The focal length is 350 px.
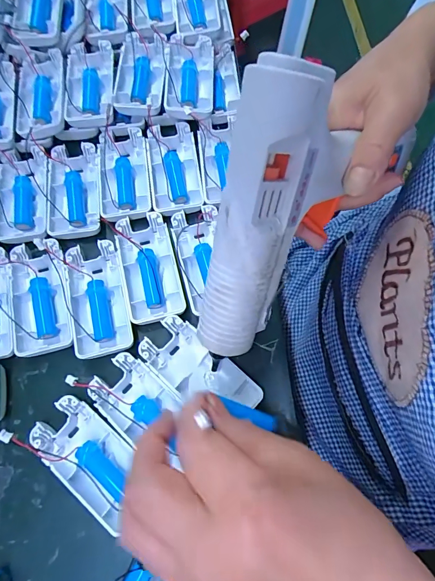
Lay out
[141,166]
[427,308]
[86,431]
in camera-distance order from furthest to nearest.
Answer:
[141,166] → [86,431] → [427,308]

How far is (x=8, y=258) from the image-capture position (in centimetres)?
29.1

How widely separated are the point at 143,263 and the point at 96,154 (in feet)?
0.398

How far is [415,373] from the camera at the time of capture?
20.9cm

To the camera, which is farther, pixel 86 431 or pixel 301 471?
pixel 86 431

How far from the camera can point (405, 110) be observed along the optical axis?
20.4cm

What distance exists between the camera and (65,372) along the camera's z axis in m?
0.274

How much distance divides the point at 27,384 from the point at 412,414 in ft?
0.888

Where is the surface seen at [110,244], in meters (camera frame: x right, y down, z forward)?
(-0.089, -0.038, 0.292)

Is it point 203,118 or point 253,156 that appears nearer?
point 253,156

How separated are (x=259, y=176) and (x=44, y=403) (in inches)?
8.93

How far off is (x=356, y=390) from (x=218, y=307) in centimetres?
17.6

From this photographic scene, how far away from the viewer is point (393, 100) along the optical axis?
0.675 feet

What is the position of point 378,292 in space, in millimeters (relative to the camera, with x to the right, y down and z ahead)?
(120, 1, 263)

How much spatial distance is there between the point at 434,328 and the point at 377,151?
10.4cm

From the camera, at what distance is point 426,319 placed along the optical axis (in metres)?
0.195

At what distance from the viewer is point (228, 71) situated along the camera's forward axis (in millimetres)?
366

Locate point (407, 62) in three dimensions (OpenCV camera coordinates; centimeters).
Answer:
(11.5, -13.7, 21.2)

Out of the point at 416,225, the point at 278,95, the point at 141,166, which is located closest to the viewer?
the point at 278,95

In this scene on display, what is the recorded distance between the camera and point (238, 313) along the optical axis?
0.701 feet

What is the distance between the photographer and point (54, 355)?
277mm

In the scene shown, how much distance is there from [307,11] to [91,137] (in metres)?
0.247
